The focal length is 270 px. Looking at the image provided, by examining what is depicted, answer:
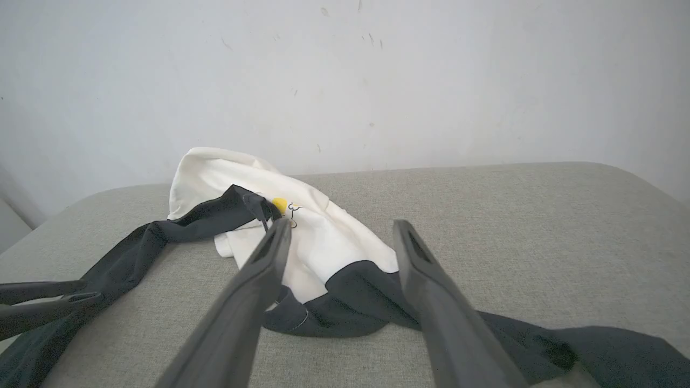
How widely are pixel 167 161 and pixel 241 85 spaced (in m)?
0.30

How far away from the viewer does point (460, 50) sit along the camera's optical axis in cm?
48.1

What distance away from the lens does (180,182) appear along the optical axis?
1.163 ft

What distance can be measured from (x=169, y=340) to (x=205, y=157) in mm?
220

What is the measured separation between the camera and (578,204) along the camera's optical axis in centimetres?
34.0

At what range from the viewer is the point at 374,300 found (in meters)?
0.23

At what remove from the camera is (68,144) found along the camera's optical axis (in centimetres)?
67.5

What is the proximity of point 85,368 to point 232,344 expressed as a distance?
0.28 m

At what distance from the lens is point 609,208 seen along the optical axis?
0.33m

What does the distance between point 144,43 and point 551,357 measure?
0.77 metres

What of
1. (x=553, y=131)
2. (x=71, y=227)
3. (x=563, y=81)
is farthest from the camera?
(x=553, y=131)

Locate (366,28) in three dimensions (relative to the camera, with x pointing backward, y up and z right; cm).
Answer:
(-47.5, 29.7, 4.2)

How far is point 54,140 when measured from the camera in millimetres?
674

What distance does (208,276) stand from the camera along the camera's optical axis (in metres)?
0.29

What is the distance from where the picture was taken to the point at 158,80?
56.0 cm

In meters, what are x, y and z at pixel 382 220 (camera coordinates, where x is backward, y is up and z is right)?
(-0.342, -0.035, 0.050)

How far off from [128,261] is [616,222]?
58.0cm

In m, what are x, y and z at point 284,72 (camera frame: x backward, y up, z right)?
(-0.530, 0.242, -0.117)

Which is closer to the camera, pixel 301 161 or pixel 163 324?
pixel 163 324

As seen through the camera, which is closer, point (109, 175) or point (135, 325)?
point (135, 325)

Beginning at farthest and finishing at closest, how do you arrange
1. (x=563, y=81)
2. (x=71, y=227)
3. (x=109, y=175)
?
(x=109, y=175) → (x=563, y=81) → (x=71, y=227)

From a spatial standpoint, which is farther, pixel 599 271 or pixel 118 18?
pixel 118 18

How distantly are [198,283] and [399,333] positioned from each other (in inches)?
8.27
